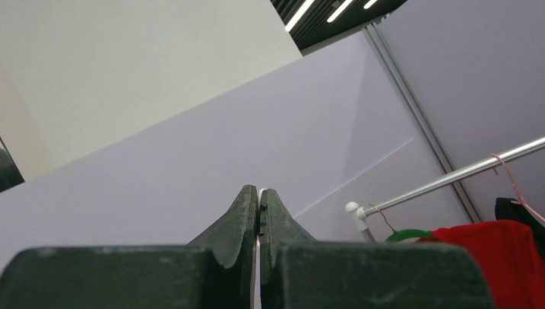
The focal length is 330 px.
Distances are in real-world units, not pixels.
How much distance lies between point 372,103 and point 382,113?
4.1cm

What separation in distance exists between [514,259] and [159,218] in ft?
2.34

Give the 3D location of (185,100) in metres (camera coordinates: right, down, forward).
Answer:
(-0.226, -0.140, 0.840)

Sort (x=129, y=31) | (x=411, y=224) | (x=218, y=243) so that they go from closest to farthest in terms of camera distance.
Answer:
(x=218, y=243), (x=129, y=31), (x=411, y=224)

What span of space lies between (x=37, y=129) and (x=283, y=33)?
2.293 ft

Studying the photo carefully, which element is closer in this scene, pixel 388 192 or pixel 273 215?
pixel 273 215

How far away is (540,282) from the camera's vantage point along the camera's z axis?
0.63 m

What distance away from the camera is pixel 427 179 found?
986mm

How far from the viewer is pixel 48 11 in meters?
0.75

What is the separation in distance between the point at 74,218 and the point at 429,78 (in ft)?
3.12

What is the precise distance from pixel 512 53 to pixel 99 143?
96.2 cm

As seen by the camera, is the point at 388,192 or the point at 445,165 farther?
the point at 445,165

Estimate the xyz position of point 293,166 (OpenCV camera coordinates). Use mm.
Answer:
(52, 30, 829)

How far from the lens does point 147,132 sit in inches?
27.86

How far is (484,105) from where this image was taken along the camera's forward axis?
2.781 ft

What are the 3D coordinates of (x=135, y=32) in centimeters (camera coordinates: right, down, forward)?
(-34.9, -31.1, 82.2)

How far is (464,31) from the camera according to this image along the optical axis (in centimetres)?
81.4

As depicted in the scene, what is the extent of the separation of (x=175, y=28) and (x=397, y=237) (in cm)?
75.3

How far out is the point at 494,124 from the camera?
2.787 feet

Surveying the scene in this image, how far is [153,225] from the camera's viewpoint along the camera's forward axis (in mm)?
679

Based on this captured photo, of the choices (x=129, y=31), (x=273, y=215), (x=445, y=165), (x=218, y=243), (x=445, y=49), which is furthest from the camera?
(x=445, y=165)

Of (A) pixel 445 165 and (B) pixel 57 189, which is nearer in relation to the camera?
(B) pixel 57 189

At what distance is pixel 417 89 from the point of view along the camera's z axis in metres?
0.98
